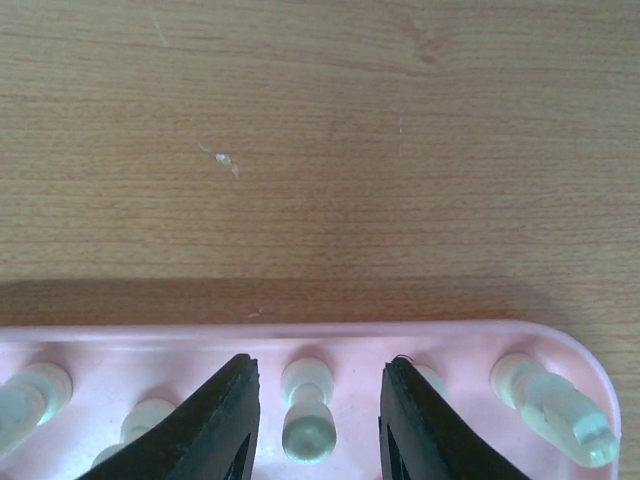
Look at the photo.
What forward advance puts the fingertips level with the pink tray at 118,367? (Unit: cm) 1.8 cm
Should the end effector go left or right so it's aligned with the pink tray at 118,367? left
